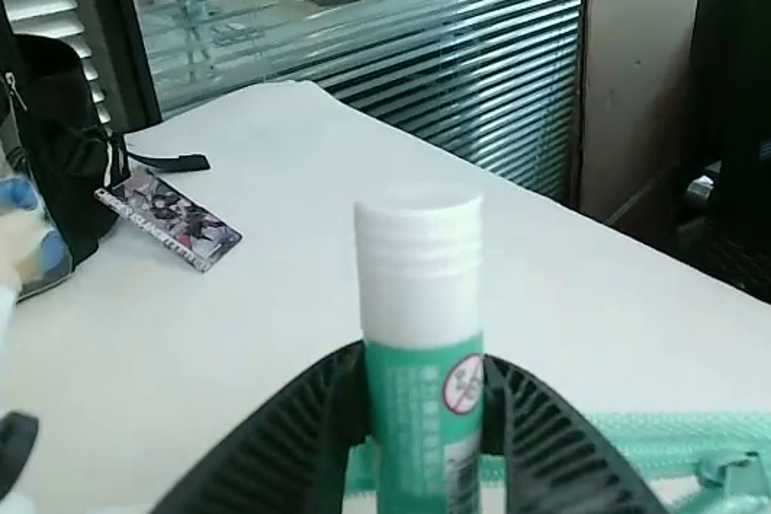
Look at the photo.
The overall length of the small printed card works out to 10.1 centimetres.
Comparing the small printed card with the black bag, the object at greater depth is the small printed card.
